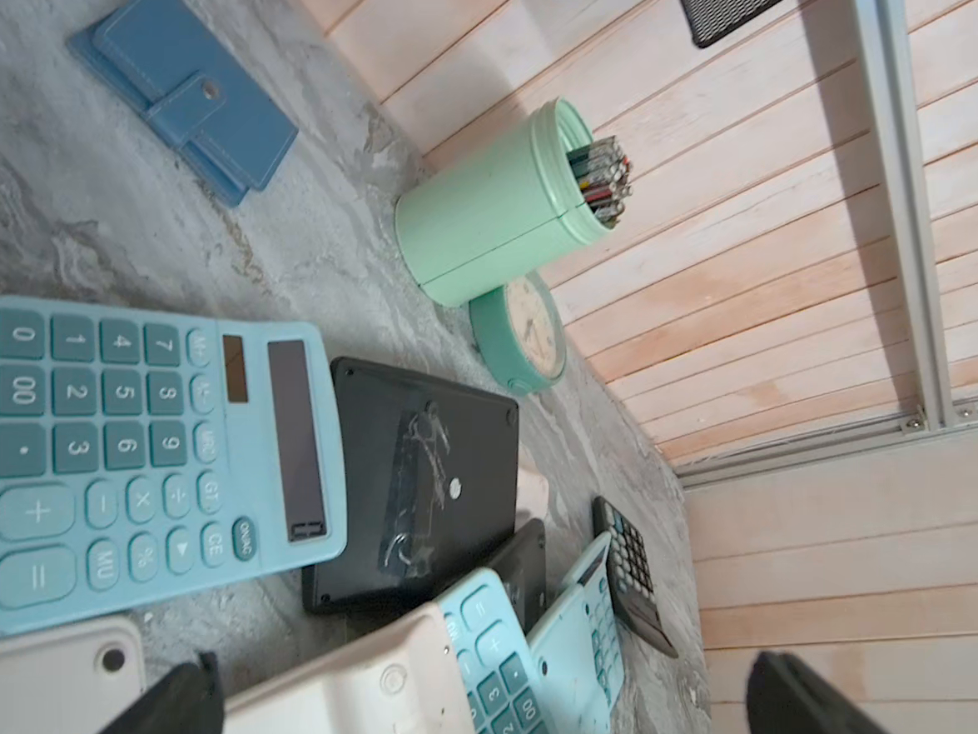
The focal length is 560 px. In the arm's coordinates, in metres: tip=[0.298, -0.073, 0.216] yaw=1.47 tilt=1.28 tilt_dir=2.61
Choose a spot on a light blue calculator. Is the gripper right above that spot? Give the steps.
Light blue calculator: at (573, 641)
Where the gripper would land: (21, 721)
Offset right in the picture ≈ 0.300 m
Offset up in the picture ≈ 0.053 m
Picture right, in the arm's axes = (cos(yaw), sin(yaw)) = (cos(1.47), sin(1.47)) = (0.101, 0.995)
Picture up, in the arm's axes = (-sin(yaw), cos(yaw)) = (-0.995, 0.101)
Move = offset right * picture right + offset up * picture up = 0.300 * (0.101, 0.995) + 0.053 * (-0.995, 0.101) = (-0.022, 0.304) m
Target = tip + move = (0.298, -0.073) + (-0.022, 0.304) = (0.276, 0.231) m
Distance to move = sqrt((-0.022)^2 + 0.304^2) = 0.305 m
Lined up (within 0.02 m)? 0.305 >= 0.02, so no
